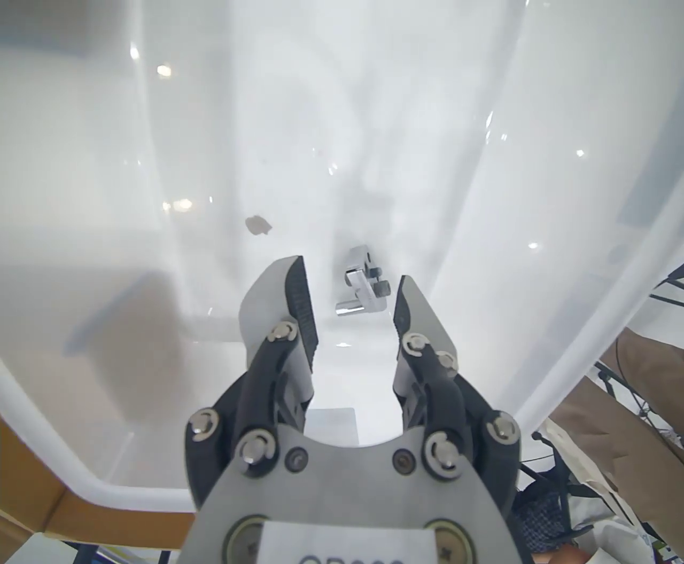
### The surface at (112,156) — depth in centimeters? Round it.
12cm

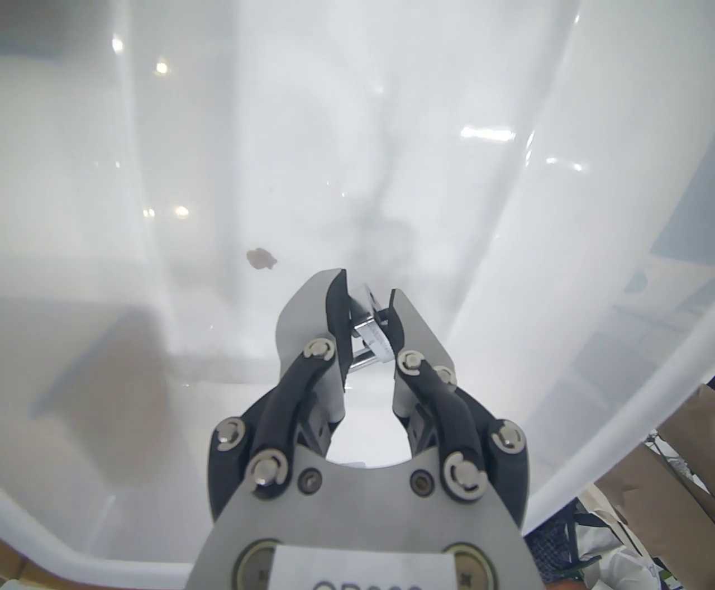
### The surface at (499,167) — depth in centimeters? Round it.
13cm

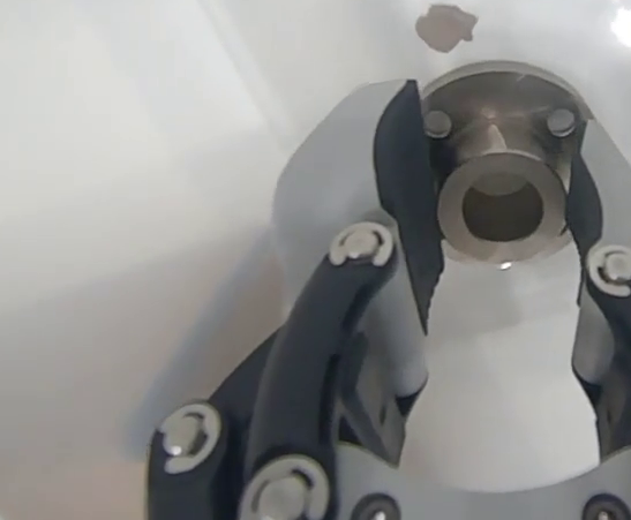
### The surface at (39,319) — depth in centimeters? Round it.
20cm

